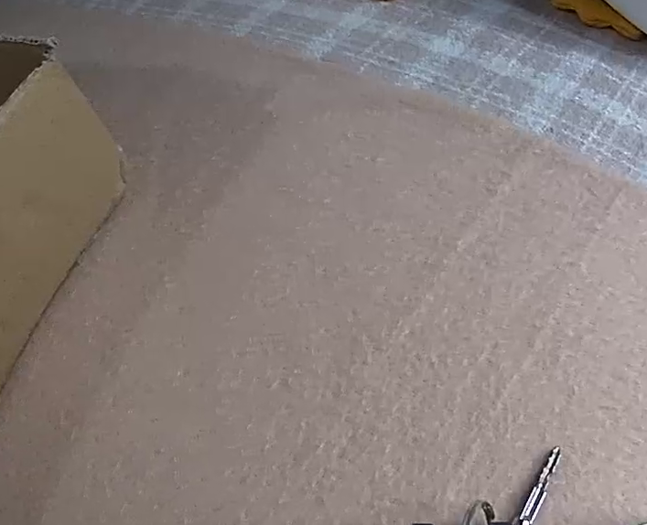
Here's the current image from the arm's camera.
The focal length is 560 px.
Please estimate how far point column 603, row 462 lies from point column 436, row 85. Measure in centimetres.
Approx. 14.7 cm

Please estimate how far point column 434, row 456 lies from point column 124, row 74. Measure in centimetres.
Approx. 22.5 cm

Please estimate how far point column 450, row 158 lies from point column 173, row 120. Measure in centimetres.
Approx. 11.3 cm

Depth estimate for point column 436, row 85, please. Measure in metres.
Approx. 0.205 m

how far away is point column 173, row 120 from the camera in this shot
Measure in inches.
Approx. 8.7 in

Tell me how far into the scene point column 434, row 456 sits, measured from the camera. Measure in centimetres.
Approx. 13.2 cm

